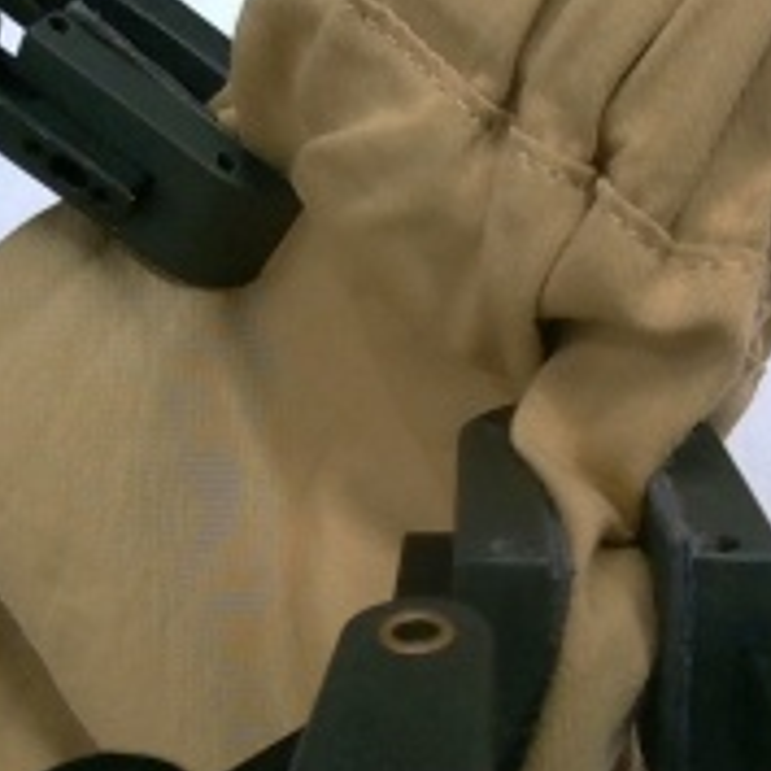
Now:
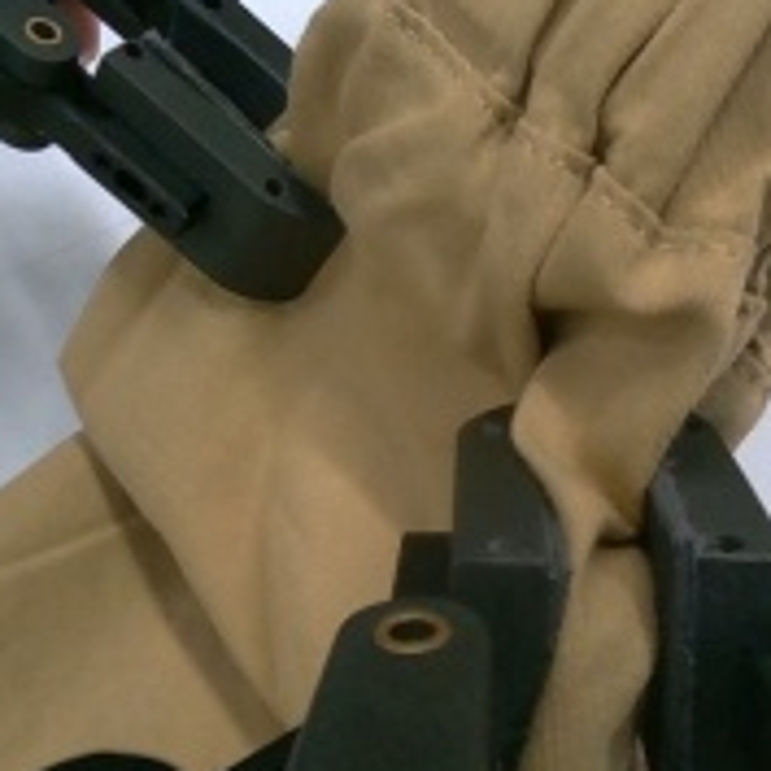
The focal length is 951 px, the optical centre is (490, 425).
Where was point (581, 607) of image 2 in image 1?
moved
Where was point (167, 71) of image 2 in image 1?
moved
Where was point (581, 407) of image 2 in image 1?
moved
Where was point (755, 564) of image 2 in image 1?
on the gripper
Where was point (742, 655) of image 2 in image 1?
on the gripper
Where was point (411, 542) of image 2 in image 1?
on the gripper
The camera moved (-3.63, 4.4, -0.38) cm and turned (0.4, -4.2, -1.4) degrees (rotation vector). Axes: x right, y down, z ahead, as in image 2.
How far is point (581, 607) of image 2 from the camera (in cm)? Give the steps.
In image 1: it moved, so can't triangulate
Depth ≈ 8.3 cm
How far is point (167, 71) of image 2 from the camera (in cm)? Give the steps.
In image 1: it moved, so can't triangulate
Depth ≈ 12.6 cm
